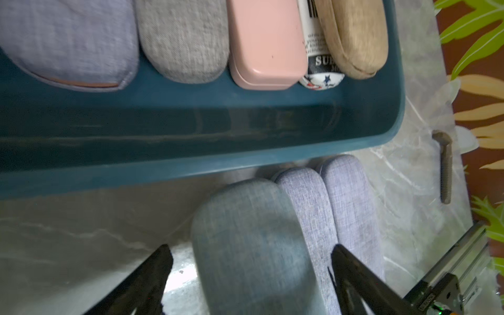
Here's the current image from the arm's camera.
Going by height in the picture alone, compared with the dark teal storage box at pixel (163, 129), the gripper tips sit lower.
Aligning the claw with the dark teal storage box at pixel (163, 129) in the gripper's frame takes 6.6 centimetres left and 4.4 centimetres up.
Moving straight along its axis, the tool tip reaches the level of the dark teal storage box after 6.6 centimetres.
